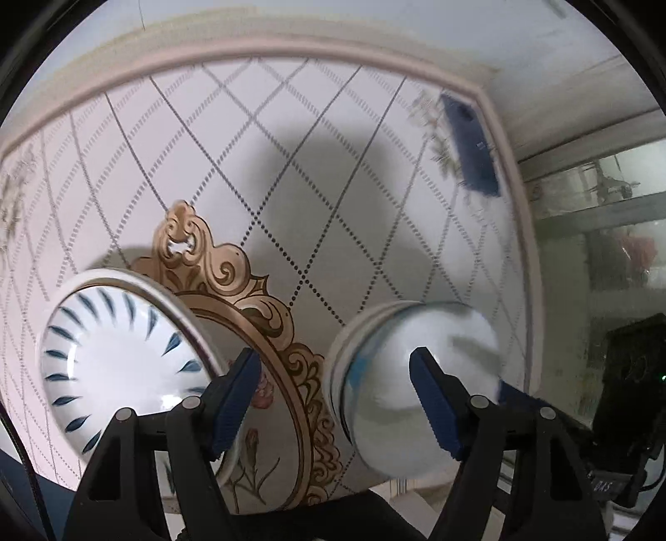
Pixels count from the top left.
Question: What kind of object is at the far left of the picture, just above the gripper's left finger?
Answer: It is a plate, apparently on top of a stack of dishes.

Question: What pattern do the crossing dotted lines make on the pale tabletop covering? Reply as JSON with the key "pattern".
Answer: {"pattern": "diamond lattice"}

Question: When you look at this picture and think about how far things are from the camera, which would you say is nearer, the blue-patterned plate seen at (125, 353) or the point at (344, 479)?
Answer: the blue-patterned plate seen at (125, 353)

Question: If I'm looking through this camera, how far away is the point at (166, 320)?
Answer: 5.6 in

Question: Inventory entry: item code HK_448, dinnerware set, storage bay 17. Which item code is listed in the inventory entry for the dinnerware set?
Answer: The item code listed is HK_448.

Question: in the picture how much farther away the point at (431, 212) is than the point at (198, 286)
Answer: 2.7 in

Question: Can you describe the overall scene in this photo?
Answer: A fisheye view looks down on a table with a pale, decorated covering, where two stacks of dishes sit near a dark two-fingered gripper. An ornate gold-brown scroll design and some flowers are printed on the covering, and a glass-paned door or window is on the right.

